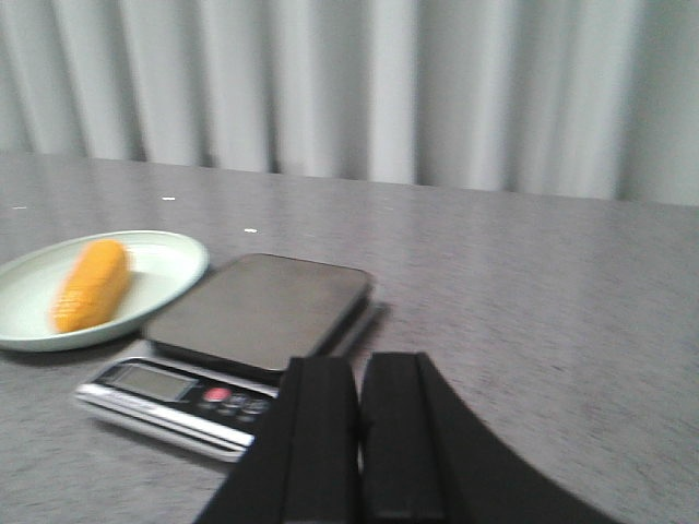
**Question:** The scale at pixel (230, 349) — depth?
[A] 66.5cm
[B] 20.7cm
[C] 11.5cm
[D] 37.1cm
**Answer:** D

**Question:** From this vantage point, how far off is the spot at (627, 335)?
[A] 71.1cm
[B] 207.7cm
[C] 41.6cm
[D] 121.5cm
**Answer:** C

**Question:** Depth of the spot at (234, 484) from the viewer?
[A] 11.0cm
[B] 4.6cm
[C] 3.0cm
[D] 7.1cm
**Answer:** D

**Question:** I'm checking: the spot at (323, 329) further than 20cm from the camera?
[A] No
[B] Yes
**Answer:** B

